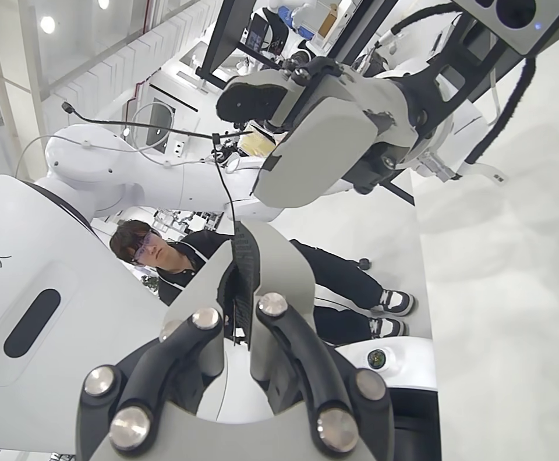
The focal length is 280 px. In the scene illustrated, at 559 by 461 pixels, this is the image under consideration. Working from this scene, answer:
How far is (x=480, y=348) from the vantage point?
0.284 metres

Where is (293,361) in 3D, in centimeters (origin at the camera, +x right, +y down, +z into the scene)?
(0.3, 3.4, 7.2)

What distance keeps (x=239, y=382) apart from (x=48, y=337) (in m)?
0.263

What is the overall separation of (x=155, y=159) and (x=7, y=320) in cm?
30.4

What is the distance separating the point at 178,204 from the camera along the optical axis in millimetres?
482

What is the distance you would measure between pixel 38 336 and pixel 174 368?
0.276 meters

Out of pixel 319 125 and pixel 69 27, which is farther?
pixel 69 27

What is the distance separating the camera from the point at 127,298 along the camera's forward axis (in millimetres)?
328

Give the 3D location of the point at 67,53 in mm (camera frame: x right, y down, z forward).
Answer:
(-2472, -2070, 2824)

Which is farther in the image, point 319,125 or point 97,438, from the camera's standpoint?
point 319,125

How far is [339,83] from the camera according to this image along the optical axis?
0.159 m

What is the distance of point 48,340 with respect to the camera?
245 millimetres

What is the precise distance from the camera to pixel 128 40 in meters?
3.698

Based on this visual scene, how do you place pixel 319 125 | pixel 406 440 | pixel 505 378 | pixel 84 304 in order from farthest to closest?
pixel 406 440
pixel 84 304
pixel 505 378
pixel 319 125

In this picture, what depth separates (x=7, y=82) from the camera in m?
2.300

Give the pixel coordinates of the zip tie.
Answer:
(226, 183)

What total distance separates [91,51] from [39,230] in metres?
4.280

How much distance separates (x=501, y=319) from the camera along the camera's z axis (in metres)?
0.280
